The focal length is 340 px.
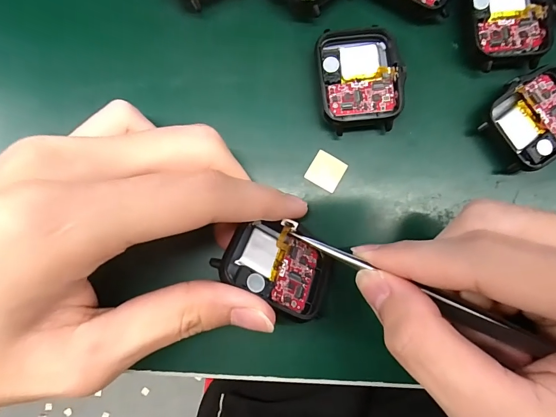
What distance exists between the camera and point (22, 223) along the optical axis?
8.7 cm

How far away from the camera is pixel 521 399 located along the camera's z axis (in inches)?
3.74

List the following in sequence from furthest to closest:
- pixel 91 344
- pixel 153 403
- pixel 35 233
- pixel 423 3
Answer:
pixel 153 403, pixel 423 3, pixel 91 344, pixel 35 233

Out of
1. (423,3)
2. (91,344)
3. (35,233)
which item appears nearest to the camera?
(35,233)

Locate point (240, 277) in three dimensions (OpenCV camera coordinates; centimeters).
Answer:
(-1.4, 2.6, 12.9)

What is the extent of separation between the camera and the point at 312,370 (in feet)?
0.499

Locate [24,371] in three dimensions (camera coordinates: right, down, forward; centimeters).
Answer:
(-7.5, 4.9, 10.5)

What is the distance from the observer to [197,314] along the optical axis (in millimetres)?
120

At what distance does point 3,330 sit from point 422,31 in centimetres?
20.2

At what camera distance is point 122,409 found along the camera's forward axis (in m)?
0.868

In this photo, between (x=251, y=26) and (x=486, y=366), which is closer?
(x=486, y=366)

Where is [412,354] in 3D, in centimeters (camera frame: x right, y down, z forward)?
(4.3, 4.7, 10.7)

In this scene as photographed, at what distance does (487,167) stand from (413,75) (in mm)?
56

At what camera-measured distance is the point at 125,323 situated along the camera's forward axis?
0.379 ft

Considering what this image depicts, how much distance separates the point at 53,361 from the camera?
10.7 centimetres

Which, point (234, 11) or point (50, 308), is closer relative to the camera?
point (50, 308)

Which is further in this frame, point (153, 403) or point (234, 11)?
point (153, 403)

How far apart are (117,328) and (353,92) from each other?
133 mm

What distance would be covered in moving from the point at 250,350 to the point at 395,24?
0.168 m

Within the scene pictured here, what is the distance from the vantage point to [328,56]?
0.154 metres

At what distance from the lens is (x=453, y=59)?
0.164 m

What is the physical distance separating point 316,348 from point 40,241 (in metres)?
0.115

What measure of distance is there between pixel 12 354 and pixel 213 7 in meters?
0.159
